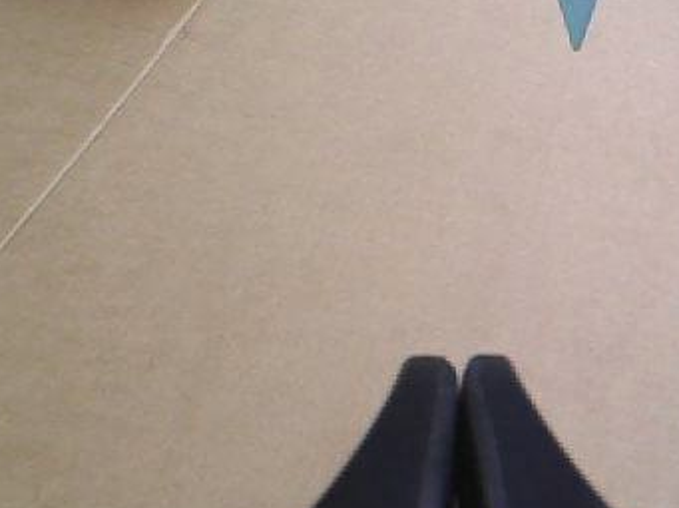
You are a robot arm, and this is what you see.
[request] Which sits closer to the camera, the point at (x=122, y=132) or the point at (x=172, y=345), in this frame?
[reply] point at (x=172, y=345)
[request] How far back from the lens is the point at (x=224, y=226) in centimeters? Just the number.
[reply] 37.4
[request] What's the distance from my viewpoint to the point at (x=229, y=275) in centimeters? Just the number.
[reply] 35.7
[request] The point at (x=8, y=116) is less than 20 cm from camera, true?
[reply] no
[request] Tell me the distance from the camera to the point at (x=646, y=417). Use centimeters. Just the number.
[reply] 31.3
